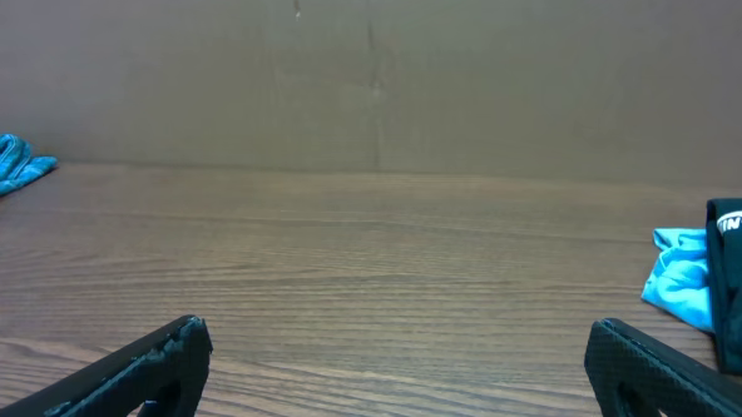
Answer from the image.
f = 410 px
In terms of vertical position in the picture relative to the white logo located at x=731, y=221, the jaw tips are further down.
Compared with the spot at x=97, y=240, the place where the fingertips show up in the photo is lower.
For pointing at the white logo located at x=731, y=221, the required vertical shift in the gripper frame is down.
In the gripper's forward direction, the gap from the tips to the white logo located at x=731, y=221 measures 0.239 metres.
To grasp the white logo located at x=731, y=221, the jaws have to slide right.
